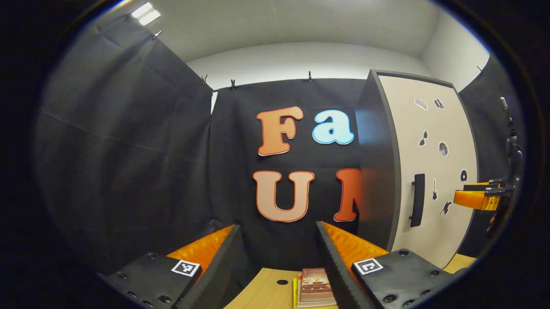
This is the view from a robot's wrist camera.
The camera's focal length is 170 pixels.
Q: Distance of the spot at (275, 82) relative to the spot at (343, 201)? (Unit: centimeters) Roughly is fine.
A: 93
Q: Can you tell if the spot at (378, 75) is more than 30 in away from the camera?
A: No
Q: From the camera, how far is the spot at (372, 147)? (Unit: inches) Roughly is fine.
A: 19
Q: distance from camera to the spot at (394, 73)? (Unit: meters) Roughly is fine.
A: 0.37
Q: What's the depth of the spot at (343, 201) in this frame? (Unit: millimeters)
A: 698
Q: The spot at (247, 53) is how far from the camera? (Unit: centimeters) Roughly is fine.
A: 181
